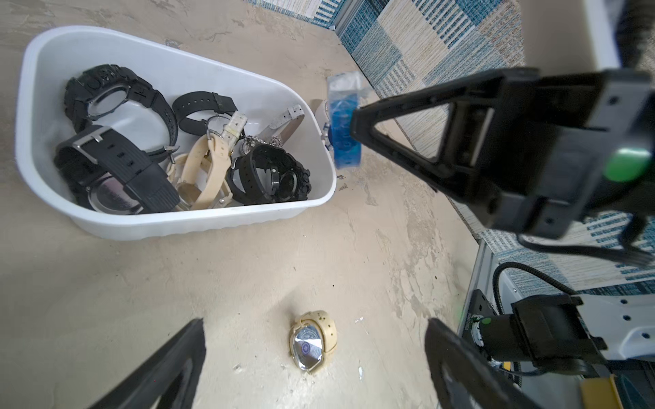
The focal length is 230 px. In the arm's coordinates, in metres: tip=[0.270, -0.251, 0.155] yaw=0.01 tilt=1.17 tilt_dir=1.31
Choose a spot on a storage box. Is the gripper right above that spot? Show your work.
Storage box: pixel (67, 50)
Where the gripper would land: (226, 351)
Error right in the image ≈ -0.169 m
Error up in the image ≈ 0.165 m
Image right, in the arm's axes = (cos(yaw), sin(yaw)) = (cos(0.01), sin(0.01)) = (1.000, 0.010)
Image up, in the arm's axes = (-sin(yaw), cos(yaw)) = (-0.010, 1.000)
Move = error right × image right + error up × image up = -0.169 × (1.000, 0.010) + 0.165 × (-0.010, 1.000) = (-0.171, 0.163) m
New position = tip + move = (0.270, -0.251) + (-0.171, 0.163) = (0.099, -0.088) m
Distance to move = √((-0.171)² + 0.163²) = 0.236 m
Lined up (within 0.02 m)? 0.236 ≥ 0.02, so no
